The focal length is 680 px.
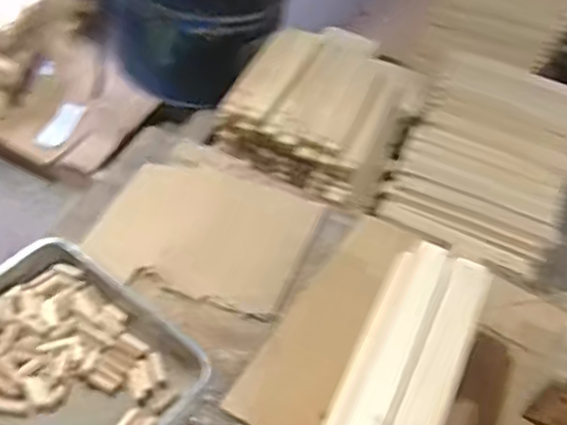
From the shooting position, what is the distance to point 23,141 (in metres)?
2.115

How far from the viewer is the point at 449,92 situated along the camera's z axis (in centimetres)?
216.0

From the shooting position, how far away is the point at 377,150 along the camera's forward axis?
182.2cm

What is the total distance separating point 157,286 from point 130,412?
274 millimetres

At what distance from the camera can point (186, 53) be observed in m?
2.246

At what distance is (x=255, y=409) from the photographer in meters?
0.905

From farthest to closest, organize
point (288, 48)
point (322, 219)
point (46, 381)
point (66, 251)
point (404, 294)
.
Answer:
1. point (288, 48)
2. point (322, 219)
3. point (404, 294)
4. point (66, 251)
5. point (46, 381)

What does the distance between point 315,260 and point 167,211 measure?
249 mm

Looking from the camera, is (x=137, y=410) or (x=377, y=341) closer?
(x=137, y=410)

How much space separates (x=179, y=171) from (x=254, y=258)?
0.202 metres

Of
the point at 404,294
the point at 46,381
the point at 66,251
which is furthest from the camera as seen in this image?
the point at 404,294

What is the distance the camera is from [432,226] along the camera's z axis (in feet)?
6.467

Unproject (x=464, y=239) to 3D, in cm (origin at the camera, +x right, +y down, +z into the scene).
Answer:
(48.2, 7.8, 193.9)

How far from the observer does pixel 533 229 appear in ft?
6.411

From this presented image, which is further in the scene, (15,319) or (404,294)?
(404,294)

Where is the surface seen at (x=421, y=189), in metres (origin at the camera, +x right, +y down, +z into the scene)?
(0.381, -0.058, 2.018)

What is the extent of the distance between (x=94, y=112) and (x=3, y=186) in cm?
35.5

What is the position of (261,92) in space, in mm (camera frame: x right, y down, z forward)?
(-62, -308, 1818)

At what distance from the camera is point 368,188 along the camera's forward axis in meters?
1.861

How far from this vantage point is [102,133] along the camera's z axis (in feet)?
6.882

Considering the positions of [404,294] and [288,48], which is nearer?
[404,294]

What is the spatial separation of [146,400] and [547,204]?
1539 mm

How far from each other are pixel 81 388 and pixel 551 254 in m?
1.455
